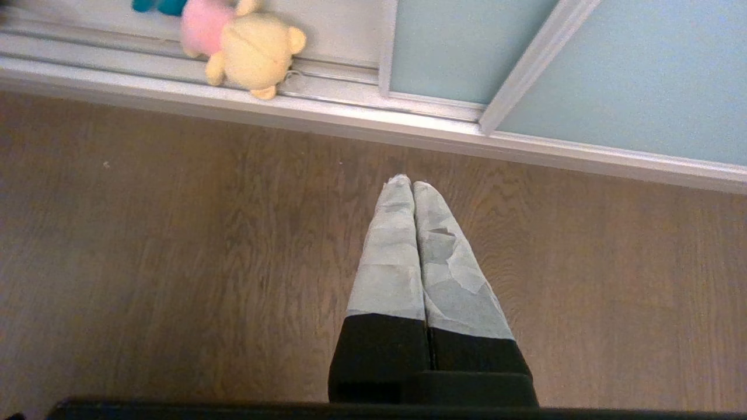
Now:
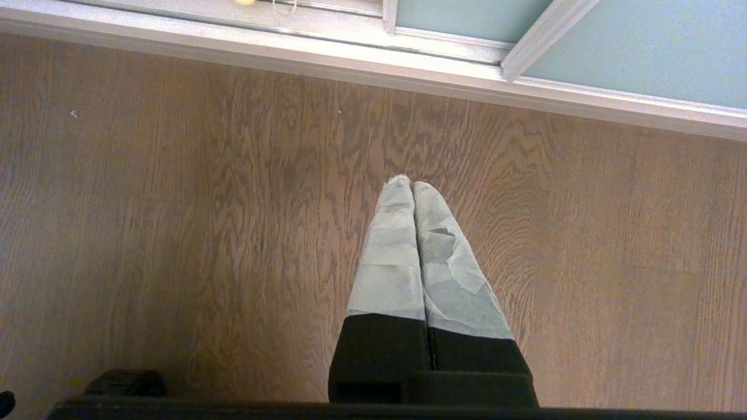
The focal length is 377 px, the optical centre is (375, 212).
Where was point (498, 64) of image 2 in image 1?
[477, 121]
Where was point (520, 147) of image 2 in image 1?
[501, 194]
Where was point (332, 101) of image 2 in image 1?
[334, 154]
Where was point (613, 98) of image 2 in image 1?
[576, 149]
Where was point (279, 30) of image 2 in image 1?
[290, 94]
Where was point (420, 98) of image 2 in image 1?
[411, 152]
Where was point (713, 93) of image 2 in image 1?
[656, 144]
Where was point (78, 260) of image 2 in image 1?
[93, 297]
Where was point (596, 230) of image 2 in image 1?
[575, 267]
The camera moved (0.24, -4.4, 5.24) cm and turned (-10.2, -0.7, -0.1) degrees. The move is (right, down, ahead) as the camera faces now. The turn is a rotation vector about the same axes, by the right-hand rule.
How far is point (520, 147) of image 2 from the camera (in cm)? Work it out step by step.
In image 1: (501, 194)
Lens distortion: small
With the camera's turn undone = (501, 194) rotated by (10.2, 0.7, 0.1) degrees = (509, 125)
Disparity in y = 125 − 147 = -22 px
Pixels from centre = 125 − 212 = -87 px
Depth = (focal length × move down − pixels from centre × move ahead) ÷ disparity = (377 × (-4.4) − (-87) × 5.24) ÷ (-22) = (-1658.8 − (-455.88)) ÷ (-22) = -1202.92 ÷ (-22) = 54.7 cm
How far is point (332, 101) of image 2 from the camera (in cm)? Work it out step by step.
In image 1: (334, 154)
Lens distortion: small
With the camera's turn undone = (334, 154) rotated by (10.2, 0.7, 0.1) degrees = (337, 83)
Disparity in y = 83 − 101 = -18 px
Pixels from centre = 83 − 212 = -129 px
Depth = (focal length × move down − pixels from centre × move ahead) ÷ disparity = (377 × (-4.4) − (-129) × 5.24) ÷ (-18) = (-1658.8 − (-675.96)) ÷ (-18) = -982.84 ÷ (-18) = 54.6 cm
